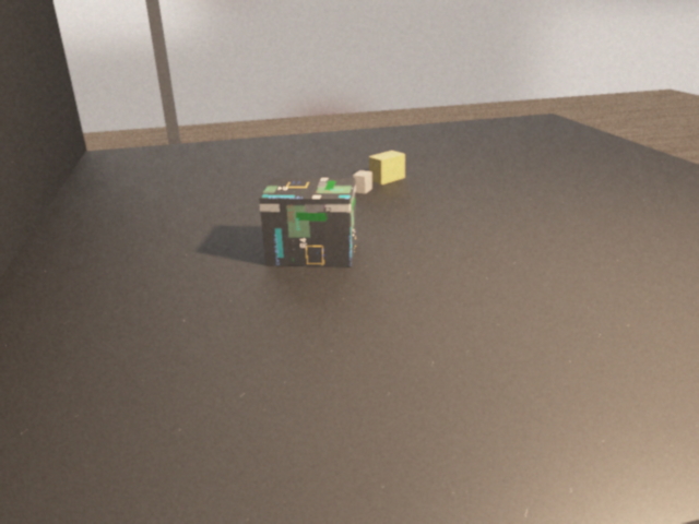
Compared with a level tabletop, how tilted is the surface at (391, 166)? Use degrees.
90°
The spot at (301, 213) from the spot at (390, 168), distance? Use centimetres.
35.5 cm
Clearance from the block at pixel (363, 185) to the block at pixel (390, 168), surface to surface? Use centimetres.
2.8 cm
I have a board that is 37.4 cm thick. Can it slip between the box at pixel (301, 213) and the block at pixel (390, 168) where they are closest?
no
